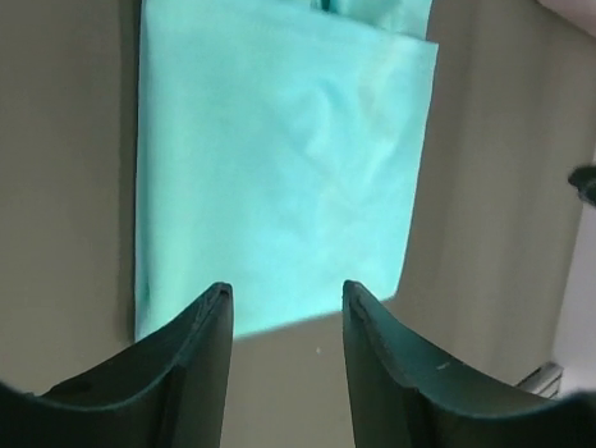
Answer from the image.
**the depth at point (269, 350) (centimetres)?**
34 cm.

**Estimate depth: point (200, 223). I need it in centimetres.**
26 cm.

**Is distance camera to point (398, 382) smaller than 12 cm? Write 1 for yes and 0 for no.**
1

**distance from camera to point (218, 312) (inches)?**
5 in.

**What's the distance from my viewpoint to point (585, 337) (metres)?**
0.77 m.

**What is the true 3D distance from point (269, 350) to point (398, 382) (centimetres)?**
27 cm.

